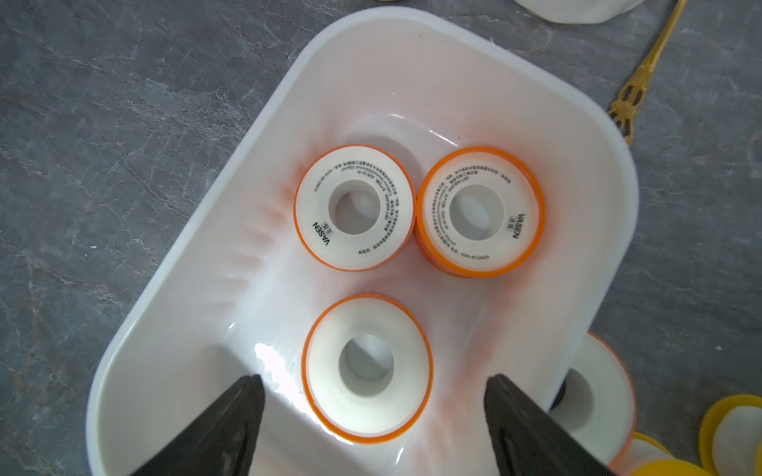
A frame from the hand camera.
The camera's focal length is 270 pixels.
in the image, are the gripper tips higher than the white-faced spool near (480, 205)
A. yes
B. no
B
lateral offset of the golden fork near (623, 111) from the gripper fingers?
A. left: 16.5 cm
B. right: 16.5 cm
B
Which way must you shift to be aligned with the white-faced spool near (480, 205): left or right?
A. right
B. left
A
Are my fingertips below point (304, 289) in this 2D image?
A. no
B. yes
B
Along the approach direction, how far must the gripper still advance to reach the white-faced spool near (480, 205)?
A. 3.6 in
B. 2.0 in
A
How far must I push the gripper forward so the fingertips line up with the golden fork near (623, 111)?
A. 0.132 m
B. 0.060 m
A
